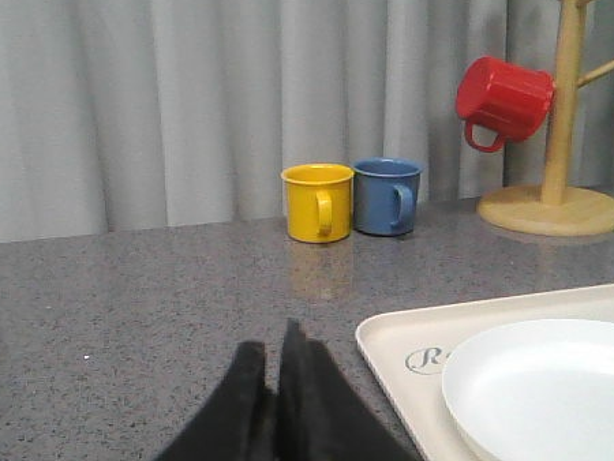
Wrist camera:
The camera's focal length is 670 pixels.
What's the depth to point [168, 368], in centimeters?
about 46.5 centimeters

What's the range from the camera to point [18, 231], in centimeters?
about 72.5 centimeters

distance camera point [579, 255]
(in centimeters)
about 64.6 centimeters

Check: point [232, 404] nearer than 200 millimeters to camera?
yep

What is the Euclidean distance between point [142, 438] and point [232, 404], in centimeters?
about 32.6 centimeters

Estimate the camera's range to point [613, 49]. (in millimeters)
about 817 millimeters

